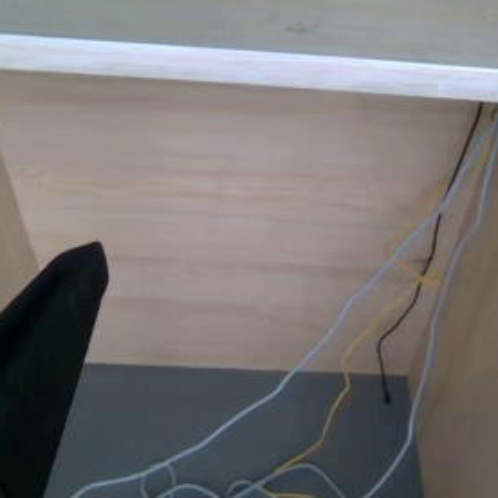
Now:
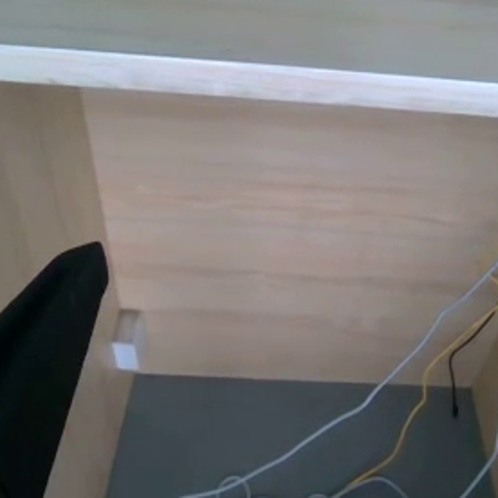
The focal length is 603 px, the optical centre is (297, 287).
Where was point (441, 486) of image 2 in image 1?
[367, 472]
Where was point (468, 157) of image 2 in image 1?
[370, 141]
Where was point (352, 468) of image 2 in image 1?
[279, 454]
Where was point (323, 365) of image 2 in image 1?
[256, 352]
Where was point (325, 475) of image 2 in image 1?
[251, 461]
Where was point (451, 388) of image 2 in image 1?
[381, 376]
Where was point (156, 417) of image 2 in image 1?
[86, 404]
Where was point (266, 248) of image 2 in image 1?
[180, 233]
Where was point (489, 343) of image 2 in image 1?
[417, 330]
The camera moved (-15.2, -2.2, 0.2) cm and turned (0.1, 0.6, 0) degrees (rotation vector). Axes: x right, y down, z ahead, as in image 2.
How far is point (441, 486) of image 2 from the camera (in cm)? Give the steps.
Match in image 1: (367, 472)
Lens distortion: small
With the camera's turn undone = (367, 472) rotated by (-0.1, -0.6, 0) degrees = (361, 473)
Disparity in x = 361 - 441 = -80 px
Pixels from centre = 361 - 297 = 64 px
Depth = (focal length · move right - pixels from centre · move ahead) / disparity = (603 · (-15.2) - 64 · 0.2) / (-80) = (-9165.6 - 12.8) / (-80) = -9178.4 / (-80) = 114.7 cm
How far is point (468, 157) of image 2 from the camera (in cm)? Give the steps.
Match in image 1: (370, 141)
Lens distortion: small
With the camera's turn undone = (370, 141) rotated by (-0.1, -0.6, 0) degrees = (364, 142)
Disparity in x = 364 - 468 = -104 px
Pixels from centre = 364 - 297 = 67 px
Depth = (focal length · move right - pixels from centre · move ahead) / disparity = (603 · (-15.2) - 67 · 0.2) / (-104) = (-9165.6 - 13.4) / (-104) = -9179 / (-104) = 88.3 cm
